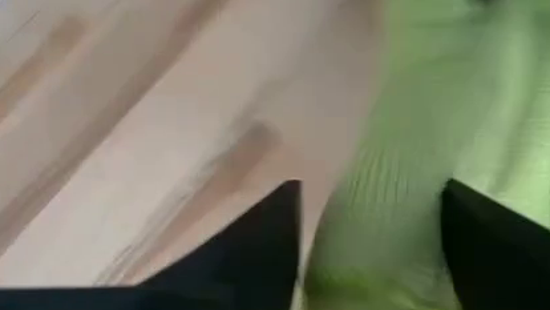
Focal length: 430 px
point [23, 206] farther than point [339, 242] by: 0.086 metres
lens-to-point [358, 273] distance: 0.093 metres
point [344, 220] depth estimate: 0.099 metres
depth to point [4, 132]: 0.193 metres
point [206, 173] distance from lens: 0.168 metres
point [546, 84] camera distance: 0.119 metres
point [358, 273] to point [206, 173] straight line: 0.088 metres
Euclidean distance point [344, 220] to point [4, 132]: 0.161 metres
